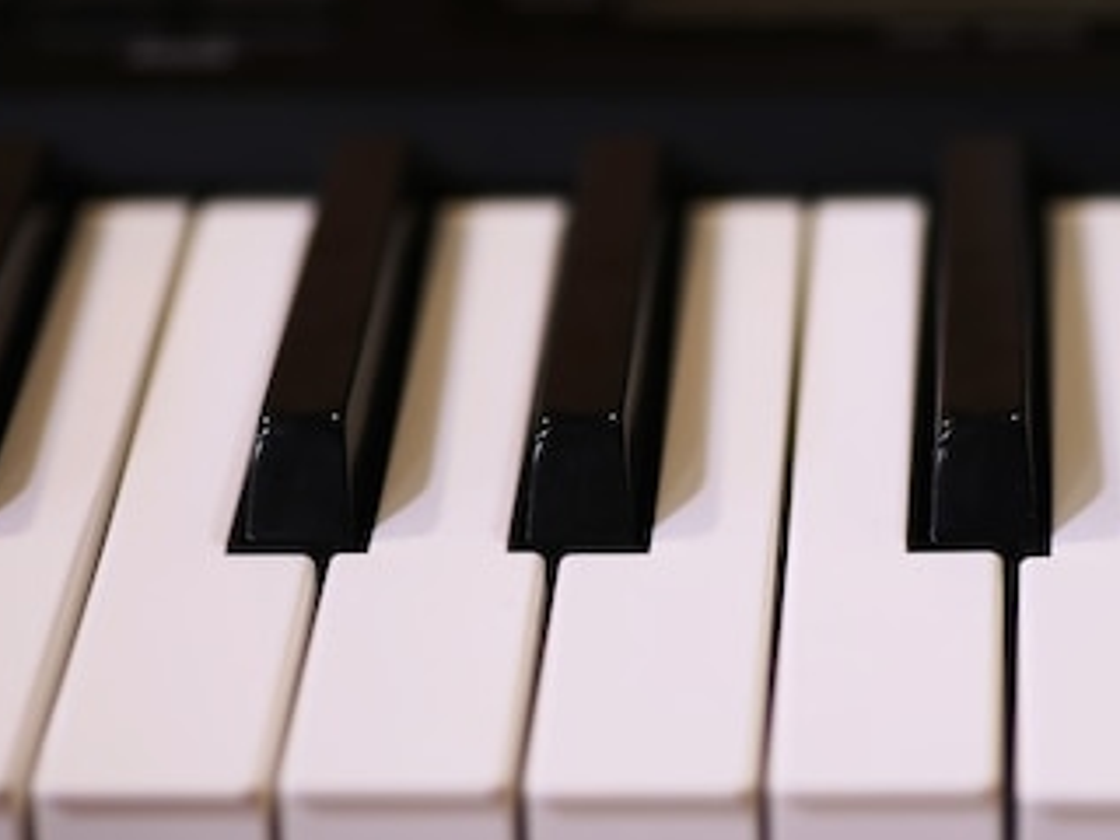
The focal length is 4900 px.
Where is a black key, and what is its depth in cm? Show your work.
Location: (337, 362)
Endpoints: (295, 551), (390, 141)
Span in pixels = √((390 - 295)² + (551 - 141)²) = 421 px
Actual span ≈ 4.7 cm
Depth = focal length × actual span / span in pixels = 4900 × 4.7 / 421 = 54.7 cm
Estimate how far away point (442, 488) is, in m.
0.540
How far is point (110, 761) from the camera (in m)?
0.506
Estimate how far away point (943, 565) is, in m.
0.524
